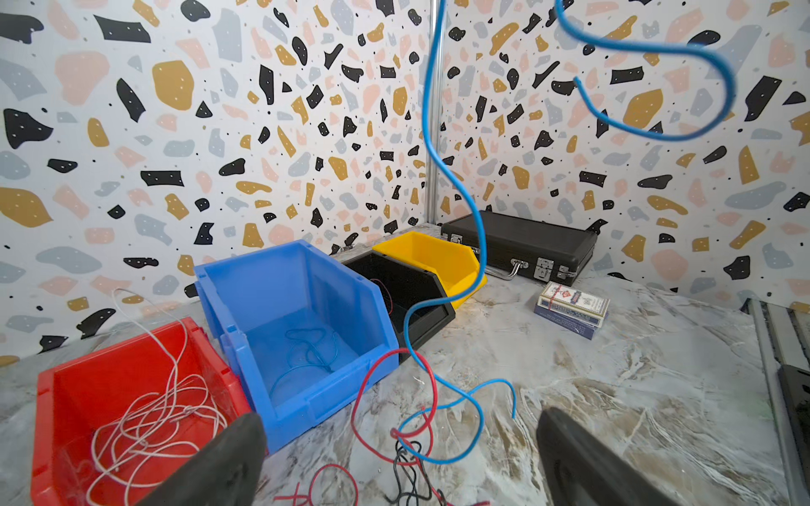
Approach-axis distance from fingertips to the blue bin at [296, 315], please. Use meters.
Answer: 0.314 m
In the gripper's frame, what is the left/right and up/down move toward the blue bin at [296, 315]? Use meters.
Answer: 0.168 m to the left, then 0.192 m down
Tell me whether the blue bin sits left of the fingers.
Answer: Yes
